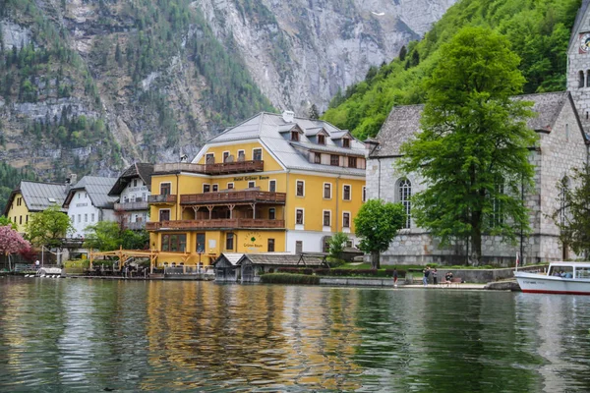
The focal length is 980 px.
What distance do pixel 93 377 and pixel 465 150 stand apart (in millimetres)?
49015

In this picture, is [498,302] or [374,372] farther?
[498,302]

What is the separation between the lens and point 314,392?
1548cm

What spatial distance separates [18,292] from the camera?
4931cm

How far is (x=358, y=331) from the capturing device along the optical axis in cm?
2573

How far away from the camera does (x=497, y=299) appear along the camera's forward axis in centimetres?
4619

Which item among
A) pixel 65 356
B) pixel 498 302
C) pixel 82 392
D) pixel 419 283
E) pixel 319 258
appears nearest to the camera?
pixel 82 392

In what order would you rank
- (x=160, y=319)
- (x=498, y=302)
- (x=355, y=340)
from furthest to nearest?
(x=498, y=302) > (x=160, y=319) > (x=355, y=340)

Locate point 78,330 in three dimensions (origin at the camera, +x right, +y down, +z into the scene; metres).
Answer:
(-5.52, 3.41, 24.81)

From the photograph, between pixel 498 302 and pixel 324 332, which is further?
pixel 498 302

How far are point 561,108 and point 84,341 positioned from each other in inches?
2275

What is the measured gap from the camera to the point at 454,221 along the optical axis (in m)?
63.6

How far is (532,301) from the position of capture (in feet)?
148

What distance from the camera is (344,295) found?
48.7m

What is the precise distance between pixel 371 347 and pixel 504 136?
45336 mm

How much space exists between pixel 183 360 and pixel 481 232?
4973 cm

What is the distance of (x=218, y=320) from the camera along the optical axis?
28.7 meters

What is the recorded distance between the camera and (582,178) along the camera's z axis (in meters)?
71.2

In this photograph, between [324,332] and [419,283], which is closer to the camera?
[324,332]

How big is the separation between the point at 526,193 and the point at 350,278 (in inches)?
590

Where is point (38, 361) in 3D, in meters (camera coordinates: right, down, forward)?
(-4.89, 3.15, 18.64)

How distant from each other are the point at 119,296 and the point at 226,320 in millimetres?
17295

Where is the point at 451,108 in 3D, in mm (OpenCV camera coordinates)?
(10612, -5955, 66000)
